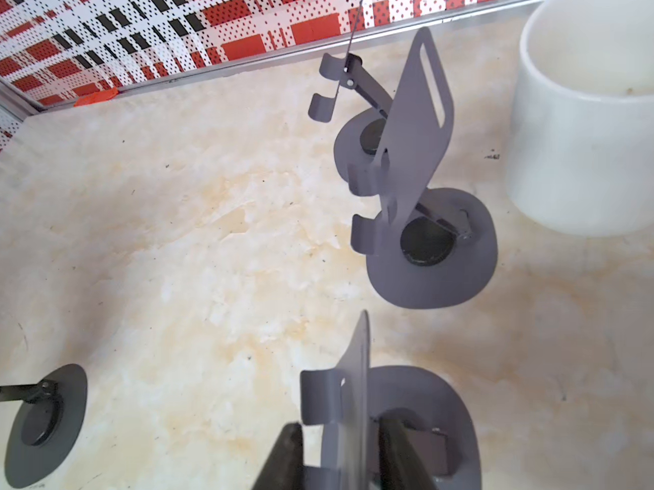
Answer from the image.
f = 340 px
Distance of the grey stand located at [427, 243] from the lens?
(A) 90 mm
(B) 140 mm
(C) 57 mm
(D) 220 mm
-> D
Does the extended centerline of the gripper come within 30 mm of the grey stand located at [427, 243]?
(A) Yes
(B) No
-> B
